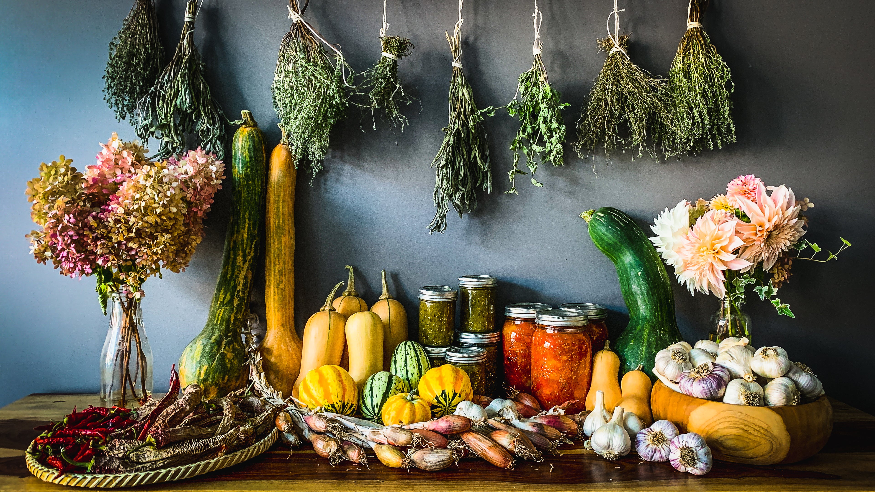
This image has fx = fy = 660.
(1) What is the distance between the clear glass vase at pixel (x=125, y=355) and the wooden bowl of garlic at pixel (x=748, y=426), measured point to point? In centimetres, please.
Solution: 106.2 centimetres
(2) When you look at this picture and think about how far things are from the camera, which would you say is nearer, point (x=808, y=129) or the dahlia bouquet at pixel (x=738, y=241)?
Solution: the dahlia bouquet at pixel (x=738, y=241)
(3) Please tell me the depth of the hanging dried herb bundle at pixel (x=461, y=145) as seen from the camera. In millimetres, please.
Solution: 1299 millimetres
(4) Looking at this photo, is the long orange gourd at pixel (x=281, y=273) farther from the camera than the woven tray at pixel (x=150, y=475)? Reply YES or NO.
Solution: YES
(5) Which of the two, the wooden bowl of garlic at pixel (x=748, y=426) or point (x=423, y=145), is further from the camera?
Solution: point (x=423, y=145)
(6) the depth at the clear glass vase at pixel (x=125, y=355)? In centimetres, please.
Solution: 122.2 centimetres
